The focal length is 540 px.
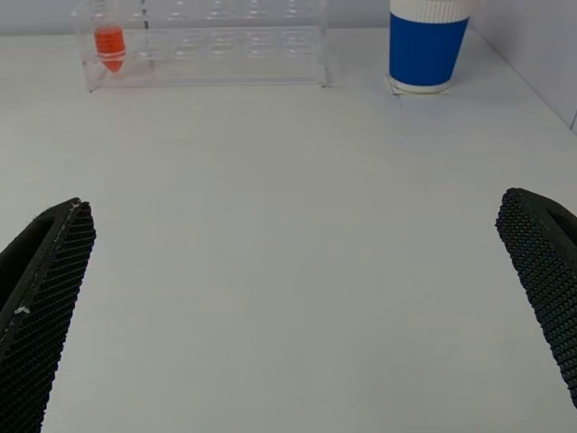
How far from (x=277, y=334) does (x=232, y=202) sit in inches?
4.89

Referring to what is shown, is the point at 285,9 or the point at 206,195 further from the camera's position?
the point at 285,9

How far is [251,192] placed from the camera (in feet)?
1.270

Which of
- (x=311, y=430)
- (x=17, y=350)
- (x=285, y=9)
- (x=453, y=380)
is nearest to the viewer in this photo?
(x=17, y=350)

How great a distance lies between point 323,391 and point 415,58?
1.128ft

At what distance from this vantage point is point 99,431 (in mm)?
233

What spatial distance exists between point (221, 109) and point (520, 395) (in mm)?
344

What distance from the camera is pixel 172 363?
264mm

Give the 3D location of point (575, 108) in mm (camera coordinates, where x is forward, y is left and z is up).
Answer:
(461, -237, 89)

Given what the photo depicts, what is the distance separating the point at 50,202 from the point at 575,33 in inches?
17.21

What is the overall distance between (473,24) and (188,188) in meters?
0.462

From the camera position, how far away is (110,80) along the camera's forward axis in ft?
1.740

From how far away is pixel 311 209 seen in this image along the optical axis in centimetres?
37.1

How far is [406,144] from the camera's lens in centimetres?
44.4

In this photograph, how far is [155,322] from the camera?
0.286 m

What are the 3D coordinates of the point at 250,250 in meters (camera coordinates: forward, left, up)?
(0.336, 0.024, -0.021)

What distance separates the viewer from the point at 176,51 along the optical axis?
22.00 inches

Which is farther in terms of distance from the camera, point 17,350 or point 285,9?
point 285,9

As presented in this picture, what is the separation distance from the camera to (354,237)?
1.139ft

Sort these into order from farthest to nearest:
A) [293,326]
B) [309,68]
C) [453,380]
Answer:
[309,68]
[293,326]
[453,380]

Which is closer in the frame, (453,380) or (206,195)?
(453,380)

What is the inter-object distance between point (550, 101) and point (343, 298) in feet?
1.061

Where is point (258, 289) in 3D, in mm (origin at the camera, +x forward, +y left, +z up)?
(308, 18, -42)
